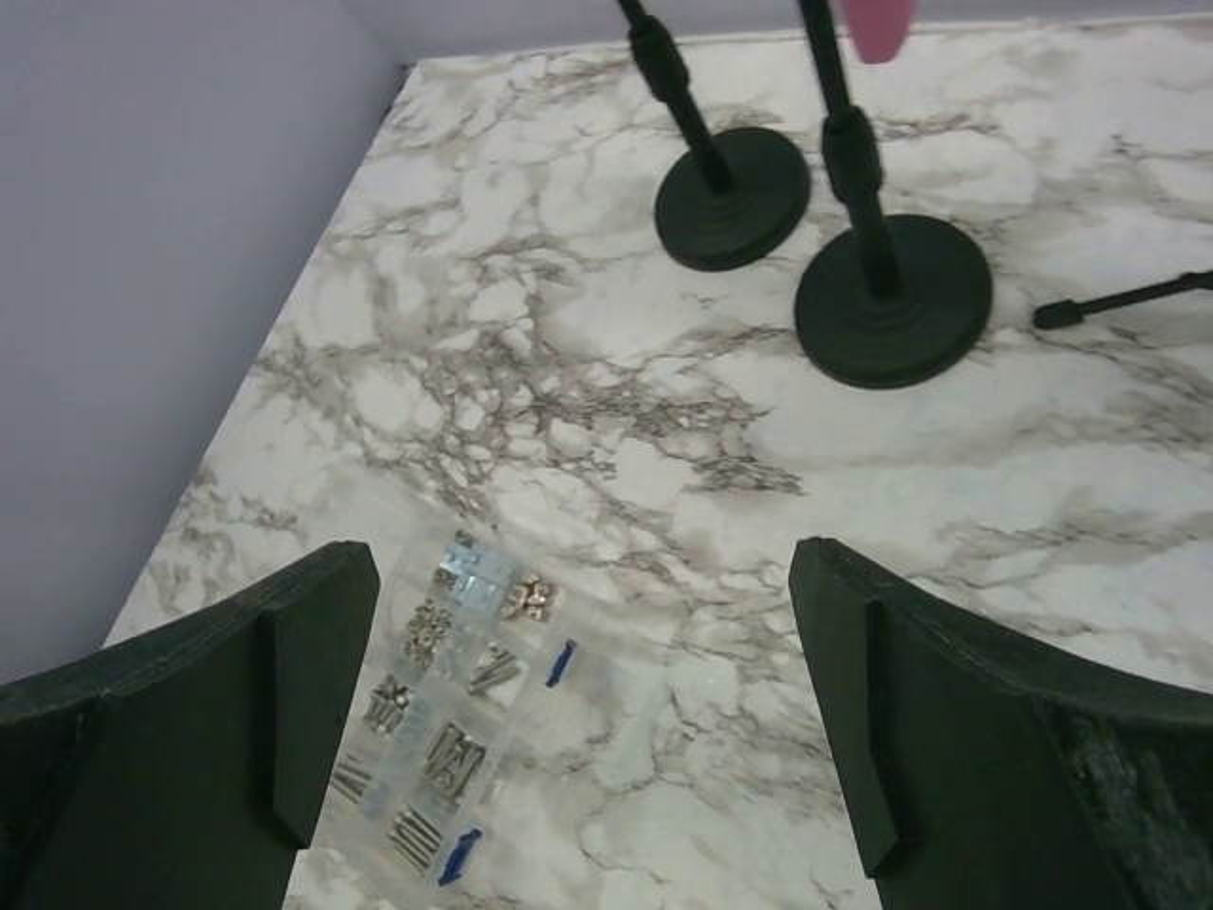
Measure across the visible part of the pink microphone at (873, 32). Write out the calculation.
Real size ≈ 1.6 cm
Edges: (851, 32), (906, 32)
Apparent size = 906 − 851 = 55 px
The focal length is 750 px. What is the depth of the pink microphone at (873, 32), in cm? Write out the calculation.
Depth = focal length × real size / apparent size = 750 × 1.6 / 55 = 21.8 cm
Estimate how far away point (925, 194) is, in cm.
45.1
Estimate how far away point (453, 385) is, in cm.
57.8
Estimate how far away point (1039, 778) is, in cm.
6.3
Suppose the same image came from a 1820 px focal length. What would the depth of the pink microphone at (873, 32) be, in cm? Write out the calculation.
Depth = focal length × real size / apparent size = 1820 × 1.6 / 55 = 52.9 cm
